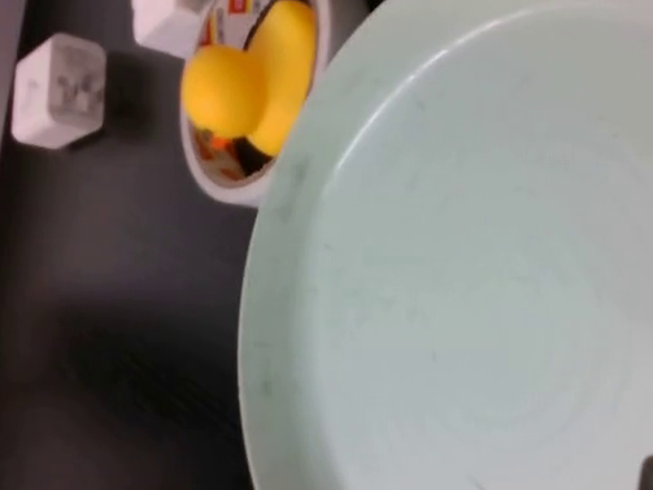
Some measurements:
the duck breadth ... 42 mm
deeper of the plate and the white cube ... The white cube
